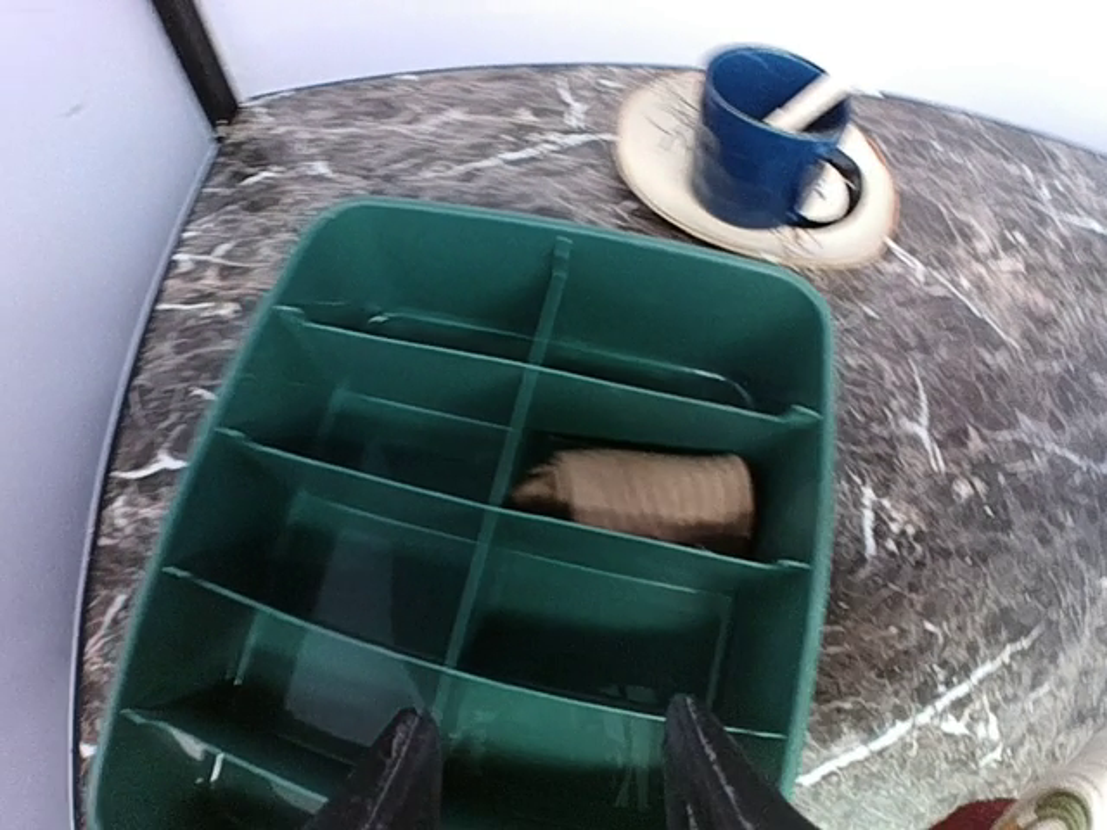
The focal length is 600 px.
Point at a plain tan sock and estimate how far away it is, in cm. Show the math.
Position in the image: (651, 498)
Edge pixels: (539, 466), (754, 509)
Size in the image = √((754 - 539)² + (509 - 466)²) = 219 px
Actual size ≈ 9.3 cm
Depth = focal length · actual size / size in the image = 600 · 9.3 / 219 = 25.5 cm
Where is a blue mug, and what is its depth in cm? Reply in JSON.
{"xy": [761, 130], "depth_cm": 26.3}
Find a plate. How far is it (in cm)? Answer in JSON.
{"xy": [668, 147], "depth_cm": 37.1}
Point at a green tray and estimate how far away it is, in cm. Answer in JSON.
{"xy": [813, 450], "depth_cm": 20.6}
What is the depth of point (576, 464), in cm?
24.0
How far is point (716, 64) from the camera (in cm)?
28.6
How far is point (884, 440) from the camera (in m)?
0.29
